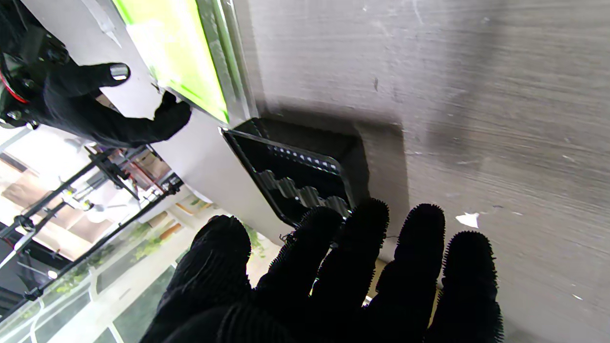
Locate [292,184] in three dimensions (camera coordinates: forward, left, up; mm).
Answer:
(257, 12, -13)

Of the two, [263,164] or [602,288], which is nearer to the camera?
[602,288]

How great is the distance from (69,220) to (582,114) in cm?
379.4

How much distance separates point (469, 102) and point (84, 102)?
0.334 meters

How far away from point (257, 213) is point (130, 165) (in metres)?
2.178

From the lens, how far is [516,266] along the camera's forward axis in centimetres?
18.5

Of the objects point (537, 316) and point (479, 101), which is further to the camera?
point (537, 316)

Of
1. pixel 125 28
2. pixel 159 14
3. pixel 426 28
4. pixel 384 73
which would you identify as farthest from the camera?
pixel 125 28

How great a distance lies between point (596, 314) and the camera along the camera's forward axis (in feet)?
0.549

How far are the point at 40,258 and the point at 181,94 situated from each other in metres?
4.184

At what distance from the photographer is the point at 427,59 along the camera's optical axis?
0.127m

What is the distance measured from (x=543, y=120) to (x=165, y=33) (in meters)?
0.316

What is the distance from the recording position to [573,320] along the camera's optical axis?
0.184 metres

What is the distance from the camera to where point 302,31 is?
0.534ft

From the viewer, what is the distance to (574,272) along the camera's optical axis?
157 mm

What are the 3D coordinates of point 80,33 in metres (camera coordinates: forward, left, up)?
(0.471, 0.402, 0.248)

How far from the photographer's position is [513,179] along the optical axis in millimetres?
141

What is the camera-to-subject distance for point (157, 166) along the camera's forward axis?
8.355ft

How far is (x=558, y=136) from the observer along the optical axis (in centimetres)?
11.4

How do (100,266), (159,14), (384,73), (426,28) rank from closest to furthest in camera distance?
(426,28), (384,73), (159,14), (100,266)

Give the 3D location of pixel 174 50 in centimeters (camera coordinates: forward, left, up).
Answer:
(29.1, 14.3, 13.1)

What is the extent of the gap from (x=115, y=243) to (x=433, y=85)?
3.902ft

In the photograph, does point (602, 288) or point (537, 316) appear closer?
point (602, 288)
